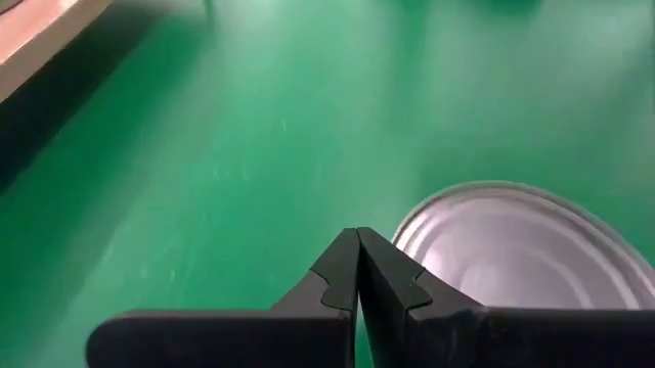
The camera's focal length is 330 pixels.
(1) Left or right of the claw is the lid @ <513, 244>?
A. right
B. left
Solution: A
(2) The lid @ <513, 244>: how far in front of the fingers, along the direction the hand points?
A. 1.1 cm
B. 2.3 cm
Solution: A
